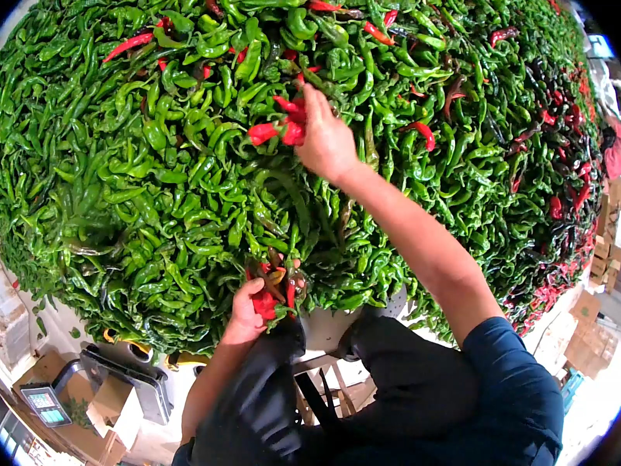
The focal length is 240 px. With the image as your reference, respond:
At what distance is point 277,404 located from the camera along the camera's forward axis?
0.799 feet

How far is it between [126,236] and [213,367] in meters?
0.313

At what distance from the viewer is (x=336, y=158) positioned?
330 mm

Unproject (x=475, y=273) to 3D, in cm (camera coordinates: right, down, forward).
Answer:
(22.7, 5.4, 26.5)

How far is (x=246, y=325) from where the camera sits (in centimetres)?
38.6

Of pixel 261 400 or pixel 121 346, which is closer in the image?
pixel 261 400

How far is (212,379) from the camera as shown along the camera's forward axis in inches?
12.50

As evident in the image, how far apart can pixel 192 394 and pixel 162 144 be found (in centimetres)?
43.6

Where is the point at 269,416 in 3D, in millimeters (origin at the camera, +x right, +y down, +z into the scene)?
(-44, 212, 212)

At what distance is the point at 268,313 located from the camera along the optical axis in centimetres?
37.4

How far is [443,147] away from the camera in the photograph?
473 millimetres

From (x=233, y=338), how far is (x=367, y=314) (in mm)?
363

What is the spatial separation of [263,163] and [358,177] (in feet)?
0.741

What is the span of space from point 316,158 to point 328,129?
1.91 inches

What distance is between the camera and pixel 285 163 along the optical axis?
45.1 cm

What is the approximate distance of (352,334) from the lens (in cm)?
56.8

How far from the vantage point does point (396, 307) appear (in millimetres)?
586

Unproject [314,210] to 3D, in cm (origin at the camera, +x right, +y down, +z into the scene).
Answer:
(0.7, -4.6, 48.4)

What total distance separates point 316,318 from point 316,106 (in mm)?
503
